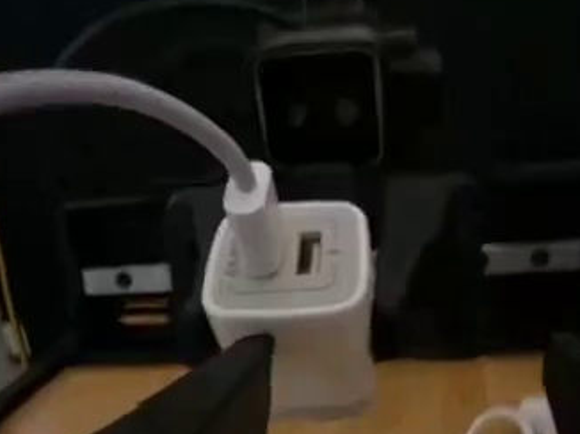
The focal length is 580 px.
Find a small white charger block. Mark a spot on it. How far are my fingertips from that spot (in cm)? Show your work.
Where the fingertips would meet: pixel (406, 357), depth: about 11.0 cm
Small white charger block: pixel (306, 305), depth: about 10.9 cm
Ahead = object depth - fingertip depth = 10.9 - 11.0 = -0.1 cm
Right of the fingertips: about -1.9 cm
Down from the fingertips: about -1.0 cm
Distance = sqrt(ahead^2 + right^2 + down^2) = sqrt((-0.1)^2 + (-1.9)^2 + (-1.0)^2) = 2.1 cm
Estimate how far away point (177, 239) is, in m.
0.179
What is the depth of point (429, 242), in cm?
15.6
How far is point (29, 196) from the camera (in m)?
1.289
